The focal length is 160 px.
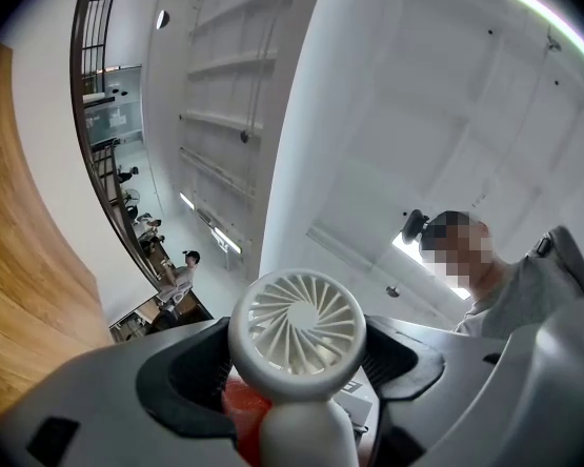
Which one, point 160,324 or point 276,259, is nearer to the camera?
point 160,324

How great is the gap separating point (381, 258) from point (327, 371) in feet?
10.06

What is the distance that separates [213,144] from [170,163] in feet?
7.25

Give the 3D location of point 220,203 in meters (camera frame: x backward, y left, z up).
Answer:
(-4.757, 2.253, 0.957)

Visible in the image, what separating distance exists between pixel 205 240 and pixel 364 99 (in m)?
5.60

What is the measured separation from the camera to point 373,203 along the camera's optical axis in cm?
243.9

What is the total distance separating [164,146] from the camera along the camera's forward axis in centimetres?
417.3

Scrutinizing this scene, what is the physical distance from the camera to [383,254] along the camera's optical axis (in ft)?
8.69

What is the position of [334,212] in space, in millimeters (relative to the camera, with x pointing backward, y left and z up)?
(-2944, -795, 393)

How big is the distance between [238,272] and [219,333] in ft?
17.08

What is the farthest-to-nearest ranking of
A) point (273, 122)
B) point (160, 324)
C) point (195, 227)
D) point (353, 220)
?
point (195, 227), point (353, 220), point (273, 122), point (160, 324)

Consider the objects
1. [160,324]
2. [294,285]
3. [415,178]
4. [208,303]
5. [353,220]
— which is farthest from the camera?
[208,303]

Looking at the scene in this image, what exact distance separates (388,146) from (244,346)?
2717mm

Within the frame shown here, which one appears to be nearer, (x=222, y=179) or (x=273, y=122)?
(x=273, y=122)

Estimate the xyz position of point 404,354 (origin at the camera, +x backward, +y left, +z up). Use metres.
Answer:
(-0.053, -0.053, -0.057)

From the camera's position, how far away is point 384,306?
279.2 centimetres

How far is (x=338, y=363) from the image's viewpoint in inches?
2.72

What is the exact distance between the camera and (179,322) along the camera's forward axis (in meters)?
0.73

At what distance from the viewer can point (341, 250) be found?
2906 mm

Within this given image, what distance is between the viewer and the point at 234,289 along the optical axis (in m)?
4.47

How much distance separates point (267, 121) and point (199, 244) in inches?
193.02

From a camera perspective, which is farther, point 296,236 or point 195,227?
point 195,227

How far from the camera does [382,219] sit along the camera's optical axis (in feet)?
8.00
